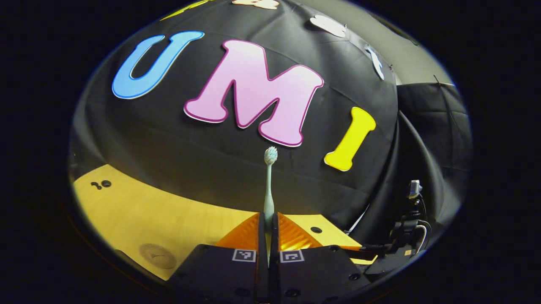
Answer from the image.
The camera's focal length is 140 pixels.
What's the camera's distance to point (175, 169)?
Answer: I'd estimate 35.7 centimeters.
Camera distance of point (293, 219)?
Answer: Estimated at 52.9 centimeters.
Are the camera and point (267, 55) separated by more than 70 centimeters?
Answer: No
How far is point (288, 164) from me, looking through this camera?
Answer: Roughly 45.8 centimeters from the viewpoint.
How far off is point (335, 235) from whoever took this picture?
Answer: I'd say 44.5 centimeters.
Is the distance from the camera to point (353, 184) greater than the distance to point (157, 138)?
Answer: Yes
